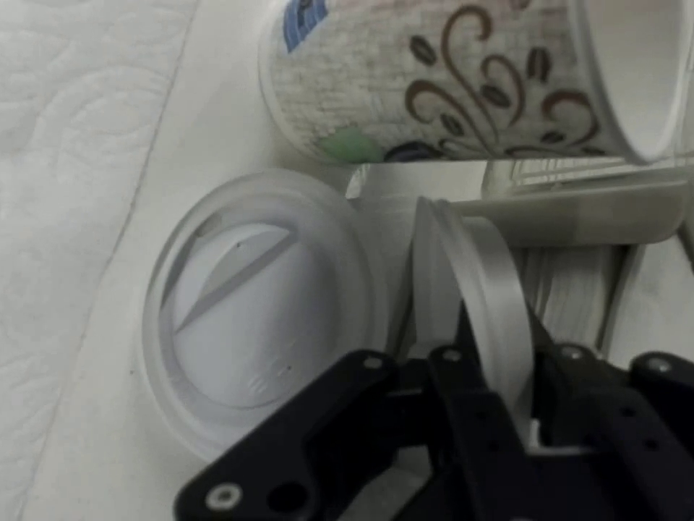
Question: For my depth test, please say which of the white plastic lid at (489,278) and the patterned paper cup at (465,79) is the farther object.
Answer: the white plastic lid

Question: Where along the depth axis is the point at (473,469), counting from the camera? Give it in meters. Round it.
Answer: about 0.08 meters

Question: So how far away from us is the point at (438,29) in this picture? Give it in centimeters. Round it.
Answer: about 12 centimeters

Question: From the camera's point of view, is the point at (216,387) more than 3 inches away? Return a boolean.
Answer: true

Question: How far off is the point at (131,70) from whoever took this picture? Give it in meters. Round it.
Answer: about 0.15 meters

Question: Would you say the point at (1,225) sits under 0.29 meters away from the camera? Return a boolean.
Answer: true

